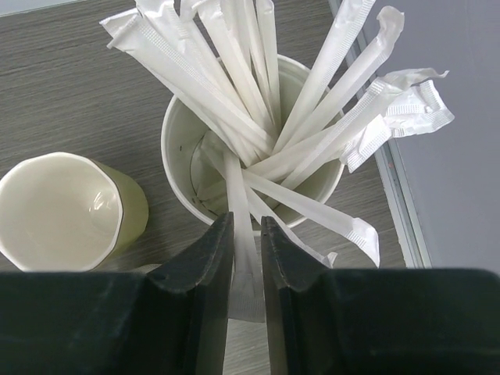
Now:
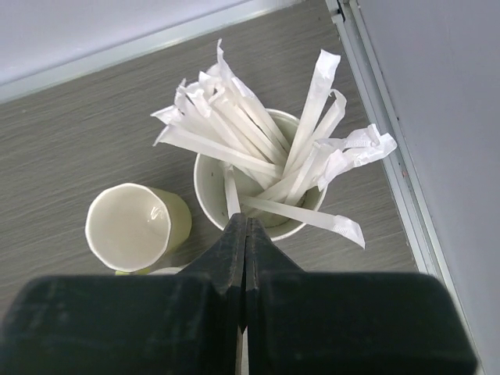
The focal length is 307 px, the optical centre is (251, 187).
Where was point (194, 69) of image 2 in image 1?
hidden
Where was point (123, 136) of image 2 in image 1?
[58, 100]
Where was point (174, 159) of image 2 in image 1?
[127, 134]
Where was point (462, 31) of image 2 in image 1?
out of view
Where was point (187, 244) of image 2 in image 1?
[141, 242]
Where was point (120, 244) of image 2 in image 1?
[46, 239]
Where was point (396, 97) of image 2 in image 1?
hidden
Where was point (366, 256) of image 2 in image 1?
[354, 256]
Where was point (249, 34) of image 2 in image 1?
out of view
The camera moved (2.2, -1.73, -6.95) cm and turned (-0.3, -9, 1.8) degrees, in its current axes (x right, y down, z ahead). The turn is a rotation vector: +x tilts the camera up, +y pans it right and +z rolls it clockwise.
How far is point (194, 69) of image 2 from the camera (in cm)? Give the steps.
Match in image 1: hidden, so can't triangulate
Depth by eye: about 40.7 cm
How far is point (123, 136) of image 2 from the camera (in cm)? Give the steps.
Match in image 1: (58, 100)
Lens distortion: small
Corrected for the turn = (58, 100) rotated by (0.3, 9, -1.8) degrees = (117, 110)
Shift in y = 110 - 136 = -26 px
Pixels from centre = 110 - 187 = -77 px
Depth = (focal length * move down - pixels from centre * move ahead) / shift = (307 * (-1.73) - (-77) * (-6.95)) / (-26) = (-531.11 - 535.15) / (-26) = -1066.26 / (-26) = 41.0 cm
